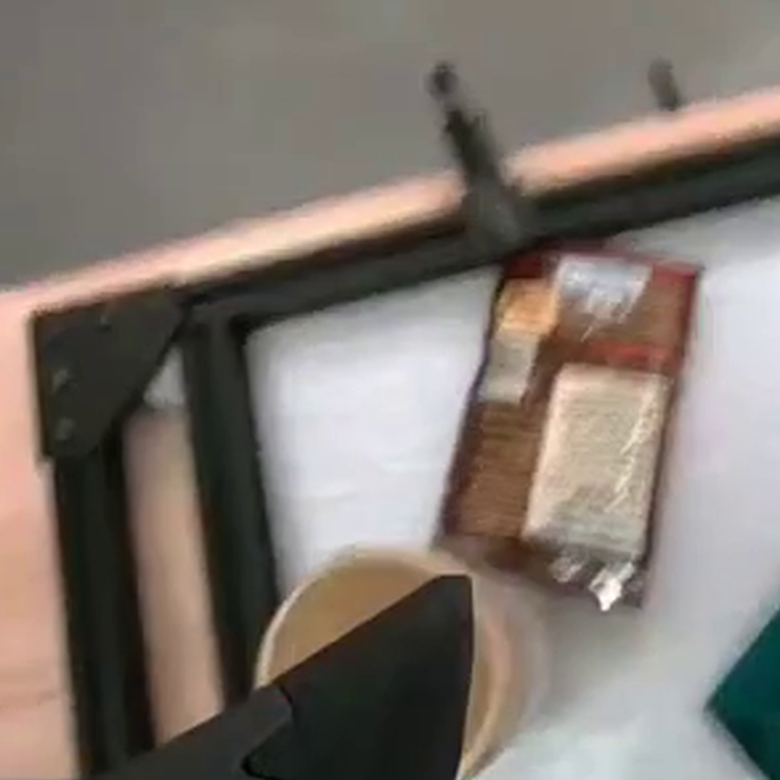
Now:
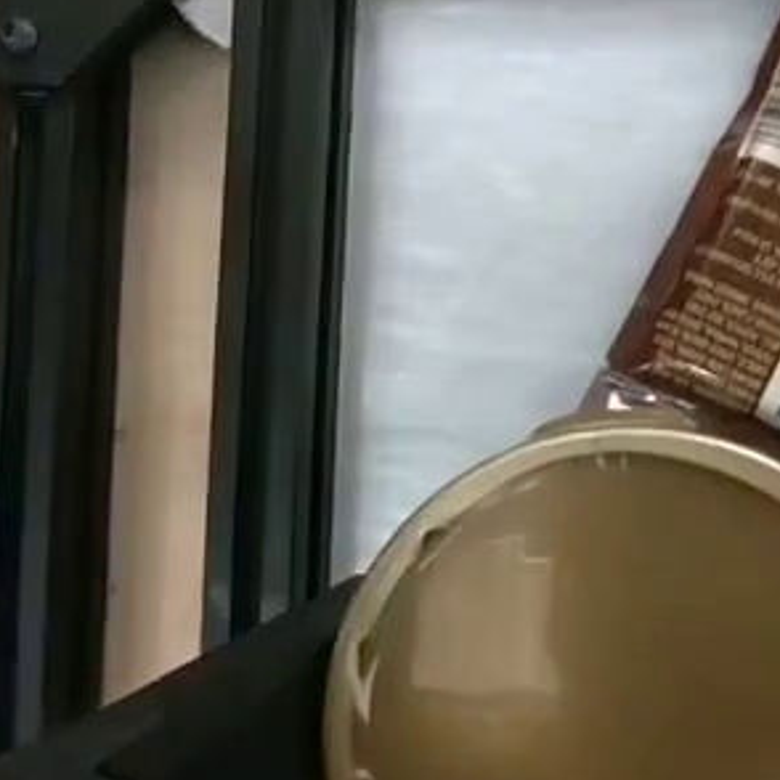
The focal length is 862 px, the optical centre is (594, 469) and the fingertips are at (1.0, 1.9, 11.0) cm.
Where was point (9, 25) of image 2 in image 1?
[58, 424]
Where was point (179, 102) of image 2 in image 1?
[155, 445]
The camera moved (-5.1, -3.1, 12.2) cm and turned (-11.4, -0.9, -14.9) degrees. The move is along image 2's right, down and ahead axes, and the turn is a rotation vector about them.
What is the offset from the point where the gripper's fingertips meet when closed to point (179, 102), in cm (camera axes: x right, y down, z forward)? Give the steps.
Same point in image 1: (155, 445)
Lens distortion: too large to triangulate
Estimated depth ≈ 20.1 cm
Right of the camera ≈ -9.8 cm
Down from the camera ≈ -8.7 cm
From the fingertips = (right, down, depth) - fingertips = (-9.8, -8.7, 20.1) - (1.0, 1.9, 11.0) = (-10.8, -10.6, 9.1) cm
Is that point where the fingertips would close? no
